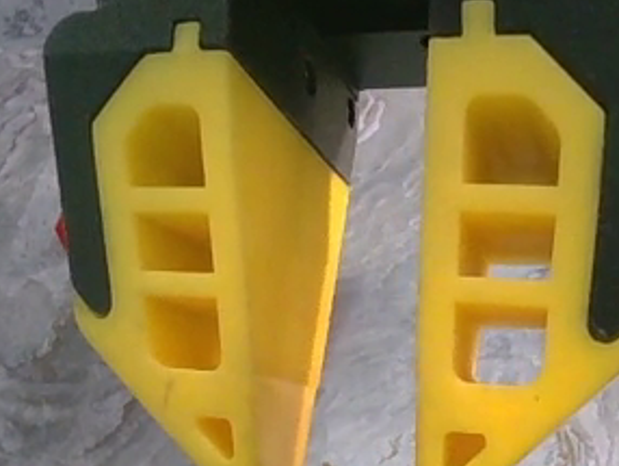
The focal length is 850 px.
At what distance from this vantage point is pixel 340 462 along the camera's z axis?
1.110 feet

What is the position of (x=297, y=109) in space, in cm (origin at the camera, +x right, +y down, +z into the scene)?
(-0.2, -1.8, 12.9)

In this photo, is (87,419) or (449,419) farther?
(87,419)

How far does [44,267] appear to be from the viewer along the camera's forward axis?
1.546ft

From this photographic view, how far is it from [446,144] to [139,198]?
0.129 ft

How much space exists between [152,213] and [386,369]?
0.276 metres

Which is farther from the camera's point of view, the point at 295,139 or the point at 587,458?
the point at 587,458

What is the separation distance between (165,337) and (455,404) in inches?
1.56

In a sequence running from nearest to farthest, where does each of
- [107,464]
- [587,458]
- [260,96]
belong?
[260,96], [587,458], [107,464]

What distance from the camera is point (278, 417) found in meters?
0.116

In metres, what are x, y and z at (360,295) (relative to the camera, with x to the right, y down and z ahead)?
(0.025, 0.031, 0.410)

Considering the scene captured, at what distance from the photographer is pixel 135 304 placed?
11.1cm

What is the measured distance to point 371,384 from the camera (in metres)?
0.367

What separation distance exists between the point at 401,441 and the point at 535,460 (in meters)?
0.054

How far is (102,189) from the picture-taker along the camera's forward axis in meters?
0.110

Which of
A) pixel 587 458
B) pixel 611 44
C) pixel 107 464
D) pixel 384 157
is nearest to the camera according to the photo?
pixel 611 44

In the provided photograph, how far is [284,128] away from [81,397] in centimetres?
30.1

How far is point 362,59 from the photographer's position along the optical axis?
14.8 cm

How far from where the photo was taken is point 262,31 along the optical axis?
116 millimetres

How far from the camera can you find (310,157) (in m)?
0.135

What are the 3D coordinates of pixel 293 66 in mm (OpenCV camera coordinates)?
(-2, -24, 128)

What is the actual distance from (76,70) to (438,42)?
4.6cm

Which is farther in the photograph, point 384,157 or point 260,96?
point 384,157
